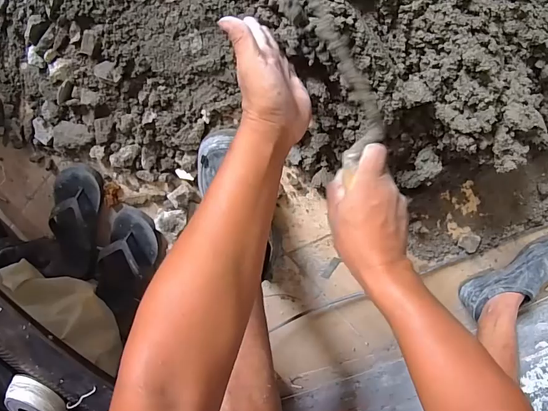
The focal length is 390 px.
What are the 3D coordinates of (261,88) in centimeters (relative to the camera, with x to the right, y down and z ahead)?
(-1.3, -9.9, 31.6)

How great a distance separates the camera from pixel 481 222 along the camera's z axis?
60.8 centimetres

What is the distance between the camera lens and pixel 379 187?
1.175ft

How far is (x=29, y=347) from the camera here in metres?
0.351

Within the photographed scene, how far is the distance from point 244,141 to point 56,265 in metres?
0.671

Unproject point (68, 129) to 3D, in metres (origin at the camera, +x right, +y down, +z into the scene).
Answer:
(-0.350, -0.135, 0.576)

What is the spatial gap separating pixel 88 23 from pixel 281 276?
0.576m

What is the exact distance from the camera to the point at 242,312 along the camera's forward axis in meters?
0.288

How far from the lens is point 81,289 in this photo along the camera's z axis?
28.90 inches

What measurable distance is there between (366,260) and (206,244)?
0.505 ft

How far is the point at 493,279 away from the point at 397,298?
0.428m

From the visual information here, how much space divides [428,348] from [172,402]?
22.1 centimetres

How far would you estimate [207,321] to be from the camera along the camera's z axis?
10.19 inches

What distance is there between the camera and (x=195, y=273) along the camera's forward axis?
0.271 meters

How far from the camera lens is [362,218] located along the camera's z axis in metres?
0.356

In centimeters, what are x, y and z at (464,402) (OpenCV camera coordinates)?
(15.7, 16.6, 26.5)

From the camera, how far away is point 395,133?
0.463 m
